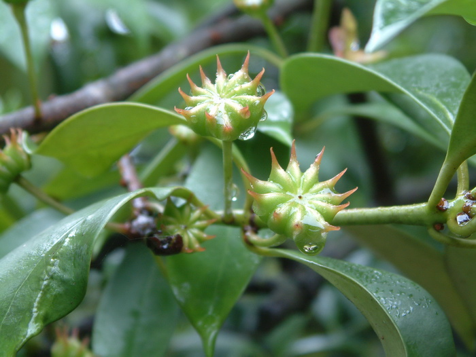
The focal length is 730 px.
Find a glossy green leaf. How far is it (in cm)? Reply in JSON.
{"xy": [383, 79], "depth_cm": 11.2}
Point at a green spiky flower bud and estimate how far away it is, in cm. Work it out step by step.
Pixel: (298, 203)
Edges: (242, 170), (334, 230)
Size in the image = √((334 - 242)² + (230 - 170)²) = 110 px
Actual size ≈ 1.4 cm
Depth = focal length × actual size / size in the image = 730 × 1.4 / 110 = 9.3 cm
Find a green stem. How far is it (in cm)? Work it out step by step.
Pixel: (28, 54)
Edges: (18, 4), (39, 118)
Size in the image = √((39 - 18)² + (118 - 4)²) = 116 px
Actual size ≈ 2.1 cm
Depth = focal length × actual size / size in the image = 730 × 2.1 / 116 = 13.2 cm
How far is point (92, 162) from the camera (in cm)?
12.4
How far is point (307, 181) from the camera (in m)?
0.096
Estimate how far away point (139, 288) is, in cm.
13.3
